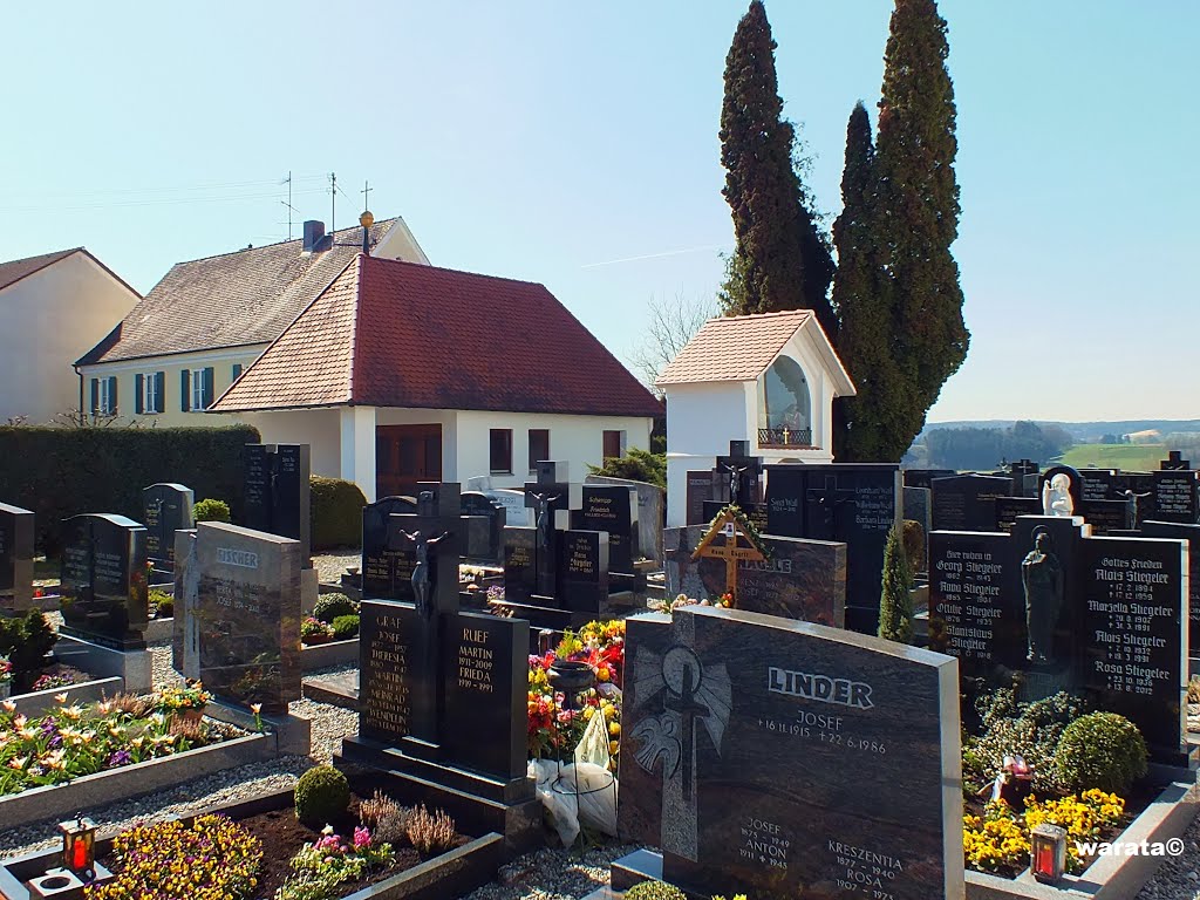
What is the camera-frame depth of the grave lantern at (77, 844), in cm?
470.3
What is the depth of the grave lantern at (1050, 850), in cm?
462.1
